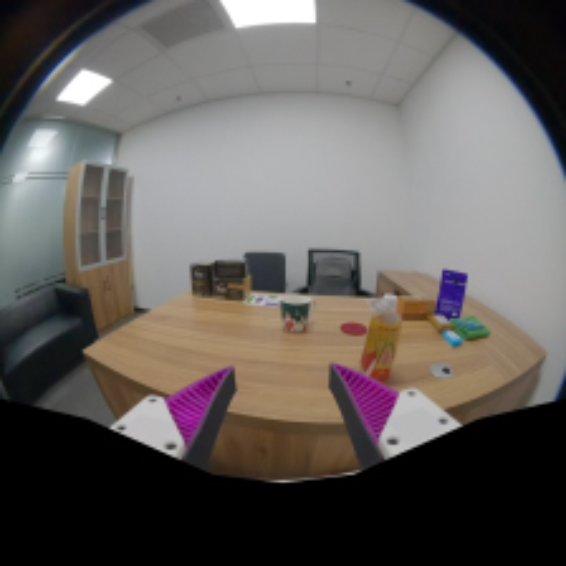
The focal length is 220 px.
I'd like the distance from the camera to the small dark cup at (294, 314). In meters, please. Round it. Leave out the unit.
0.6

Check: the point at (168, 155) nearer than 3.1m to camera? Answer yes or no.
Yes.

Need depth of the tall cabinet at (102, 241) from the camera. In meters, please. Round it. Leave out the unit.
1.7

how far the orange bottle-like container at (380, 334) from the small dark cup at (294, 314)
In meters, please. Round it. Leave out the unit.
0.3

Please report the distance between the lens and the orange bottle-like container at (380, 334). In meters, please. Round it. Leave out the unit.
0.4

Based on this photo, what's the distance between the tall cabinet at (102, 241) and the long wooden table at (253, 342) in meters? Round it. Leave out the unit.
2.3

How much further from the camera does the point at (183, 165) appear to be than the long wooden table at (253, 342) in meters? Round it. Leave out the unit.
1.4

